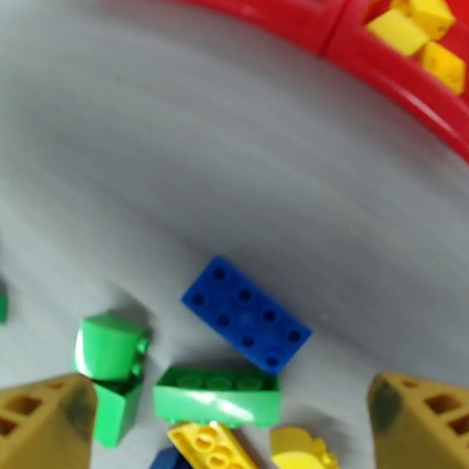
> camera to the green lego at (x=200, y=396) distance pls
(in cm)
14 cm
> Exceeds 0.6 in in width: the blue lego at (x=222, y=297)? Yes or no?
Yes
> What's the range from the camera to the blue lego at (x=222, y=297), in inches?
6 in
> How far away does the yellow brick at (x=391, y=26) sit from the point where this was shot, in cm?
15 cm
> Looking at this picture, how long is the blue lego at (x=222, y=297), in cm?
6 cm
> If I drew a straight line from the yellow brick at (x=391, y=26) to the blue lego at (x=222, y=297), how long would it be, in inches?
8 in
